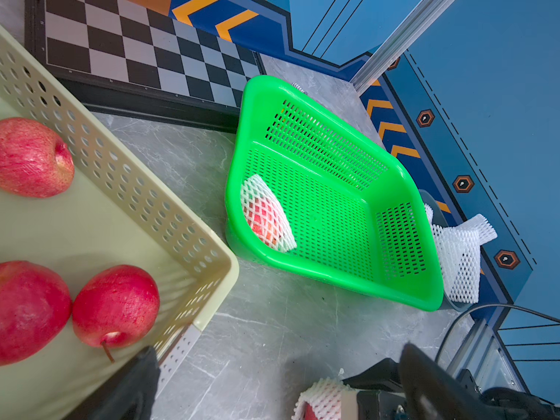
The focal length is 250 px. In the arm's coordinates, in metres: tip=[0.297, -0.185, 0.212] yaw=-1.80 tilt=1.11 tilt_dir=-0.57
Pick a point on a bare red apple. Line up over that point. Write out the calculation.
Bare red apple: at (117, 302)
Where the gripper would land: (167, 368)
Gap right in the picture ≈ -0.056 m
Gap up in the picture ≈ 0.038 m
Picture right, in the arm's axes = (cos(yaw), sin(yaw)) = (cos(-1.80), sin(-1.80)) = (-0.227, -0.974)
Picture up, in the arm's axes = (-sin(yaw), cos(yaw)) = (0.974, -0.227)
Move = gap right * picture right + gap up * picture up = -0.056 * (-0.227, -0.974) + 0.038 * (0.974, -0.227) = (0.050, 0.046) m
Goal = tip + move = (0.297, -0.185) + (0.050, 0.046) = (0.347, -0.139) m
Distance to move = sqrt(0.050^2 + 0.046^2) = 0.068 m
Lined up already (within 0.02 m)? 0.068 >= 0.02, so no
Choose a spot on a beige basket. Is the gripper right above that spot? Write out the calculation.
Beige basket: at (80, 231)
Where the gripper would land: (167, 368)
Gap right in the picture ≈ -0.103 m
Gap up in the picture ≈ 0.105 m
Picture right, in the arm's axes = (cos(yaw), sin(yaw)) = (cos(-1.80), sin(-1.80)) = (-0.227, -0.974)
Picture up, in the arm's axes = (-sin(yaw), cos(yaw)) = (0.974, -0.227)
Move = gap right * picture right + gap up * picture up = -0.103 * (-0.227, -0.974) + 0.105 * (0.974, -0.227) = (0.126, 0.076) m
Goal = tip + move = (0.297, -0.185) + (0.126, 0.076) = (0.423, -0.109) m
Distance to move = sqrt(0.126^2 + 0.076^2) = 0.147 m
Lined up (within 0.02 m)? 0.147 >= 0.02, so no
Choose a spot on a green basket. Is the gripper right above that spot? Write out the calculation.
Green basket: at (344, 188)
Where the gripper would land: (167, 368)
Gap right in the picture ≈ 0.277 m
Gap up in the picture ≈ 0.301 m
Picture right, in the arm's axes = (cos(yaw), sin(yaw)) = (cos(-1.80), sin(-1.80)) = (-0.227, -0.974)
Picture up, in the arm's axes = (-sin(yaw), cos(yaw)) = (0.974, -0.227)
Move = gap right * picture right + gap up * picture up = 0.277 * (-0.227, -0.974) + 0.301 * (0.974, -0.227) = (0.230, -0.338) m
Goal = tip + move = (0.297, -0.185) + (0.230, -0.338) = (0.527, -0.523) m
Distance to move = sqrt(0.230^2 + (-0.338)^2) = 0.409 m
Lined up (within 0.02 m)? 0.409 >= 0.02, so no
